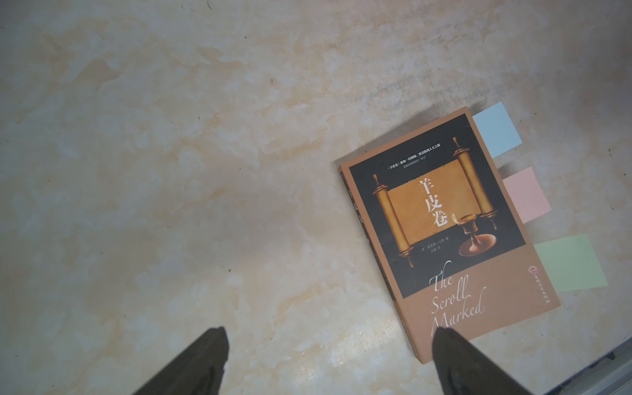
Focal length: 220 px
On the screen, to get to the pink sticky note at pixel column 530, row 200, which vertical direction does the book need to take? up
Would the gripper fingertips be able to reach the pale blue-green sticky note at pixel column 501, row 137 by moving at most 200mm in a straight line? (Y/N) N.
Say right or left: where are the gripper jaws relative to the pink sticky note at pixel column 530, row 200 in the photo? left
From the camera's view, does the book sit left or right of the gripper? right
